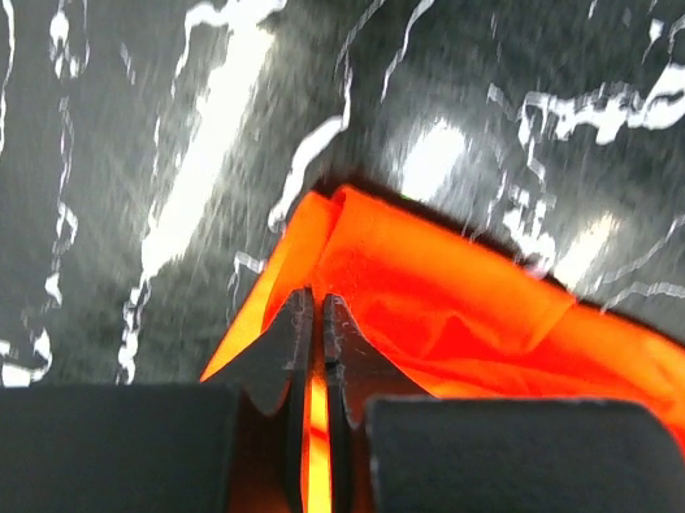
<question>Depth reading at the spot at (387, 366)?</question>
<answer>In camera coordinates, the spot at (387, 366) has a depth of 3.6 in.</answer>
<question>Tell me the distance between the camera and the spot at (563, 14).</question>
<answer>The camera's distance to the spot at (563, 14) comes out to 6.3 in.</answer>
<question>How much is the distance from the spot at (387, 366) to the spot at (651, 282)?</question>
<answer>A straight line from the spot at (387, 366) to the spot at (651, 282) would be 6.3 in long.</answer>
